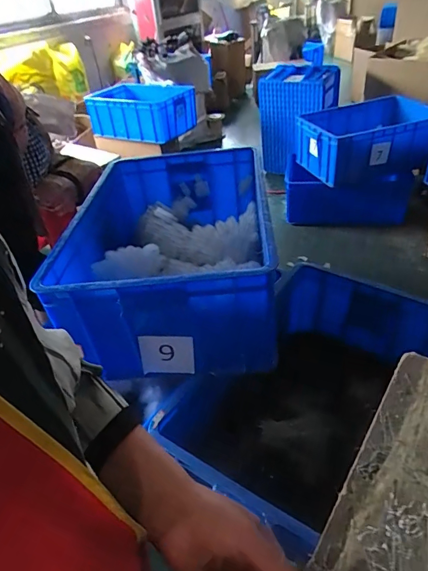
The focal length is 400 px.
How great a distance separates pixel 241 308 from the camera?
2.188 feet

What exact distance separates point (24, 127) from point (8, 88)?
0.134 metres

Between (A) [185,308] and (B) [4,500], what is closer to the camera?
(B) [4,500]

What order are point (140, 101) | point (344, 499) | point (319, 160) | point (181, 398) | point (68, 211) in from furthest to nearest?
point (140, 101)
point (319, 160)
point (68, 211)
point (181, 398)
point (344, 499)

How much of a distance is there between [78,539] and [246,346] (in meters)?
0.539

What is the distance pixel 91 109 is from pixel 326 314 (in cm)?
226.2

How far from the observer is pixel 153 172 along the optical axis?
1.134 m

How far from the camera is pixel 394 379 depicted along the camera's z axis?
499mm

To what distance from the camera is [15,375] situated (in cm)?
20.3

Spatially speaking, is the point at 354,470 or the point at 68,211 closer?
the point at 354,470

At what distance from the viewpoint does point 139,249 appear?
33.17 inches

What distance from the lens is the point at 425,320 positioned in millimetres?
907

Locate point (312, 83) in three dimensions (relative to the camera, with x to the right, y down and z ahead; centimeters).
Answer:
(53.7, -110.0, 217.0)

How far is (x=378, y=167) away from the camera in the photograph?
201.6cm

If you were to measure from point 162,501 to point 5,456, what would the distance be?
0.192 m

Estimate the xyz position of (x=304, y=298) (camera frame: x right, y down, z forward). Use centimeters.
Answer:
(23.0, 3.2, 101.6)

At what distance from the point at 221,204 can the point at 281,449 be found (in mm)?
647

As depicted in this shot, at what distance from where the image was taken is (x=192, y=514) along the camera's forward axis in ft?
1.063

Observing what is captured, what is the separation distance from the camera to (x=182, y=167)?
1.114 metres

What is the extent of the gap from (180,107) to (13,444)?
259.6 centimetres

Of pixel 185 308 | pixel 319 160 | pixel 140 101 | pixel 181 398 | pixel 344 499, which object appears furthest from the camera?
pixel 140 101

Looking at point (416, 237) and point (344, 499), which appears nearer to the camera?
point (344, 499)

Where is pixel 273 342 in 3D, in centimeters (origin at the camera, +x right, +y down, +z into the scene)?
(10.8, 10.5, 72.9)
